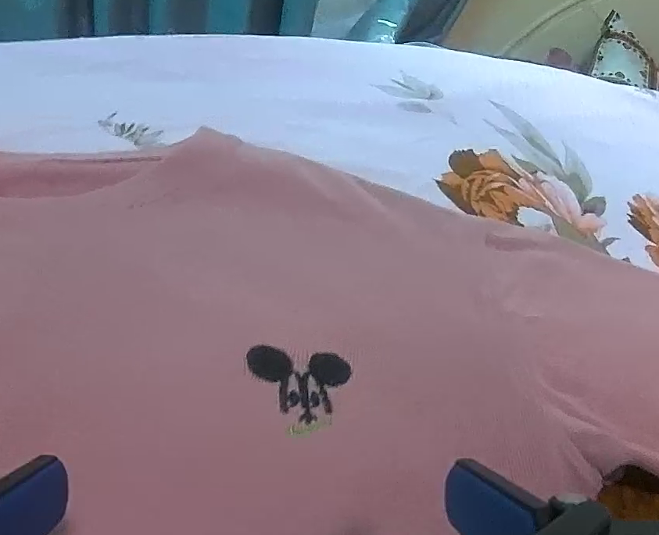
(1) Could you estimate how far the spot at (x=560, y=51) is from the camera?
Solution: approx. 143.4 centimeters
(2) Could you estimate how far the spot at (x=234, y=22) is from the camera?
Solution: approx. 124.3 centimeters
(3) Could you estimate how far the spot at (x=623, y=40) is from the camera?
Solution: approx. 135.7 centimeters
(4) Could you estimate how far the spot at (x=345, y=472) is from the camera?
Solution: approx. 21.9 centimeters
(5) Could you estimate how far the spot at (x=287, y=123) is from the camera?
Solution: approx. 41.7 centimeters
(6) Could you estimate how far the spot at (x=105, y=468) is from the camera?
Solution: approx. 19.8 centimeters
(7) Taking depth into account, what's the distance between the spot at (x=345, y=472) and the spot at (x=560, y=51)?
Solution: approx. 152.8 centimeters
(8) For this image, determine the depth of the spot at (x=50, y=126).
Solution: approx. 36.9 centimeters
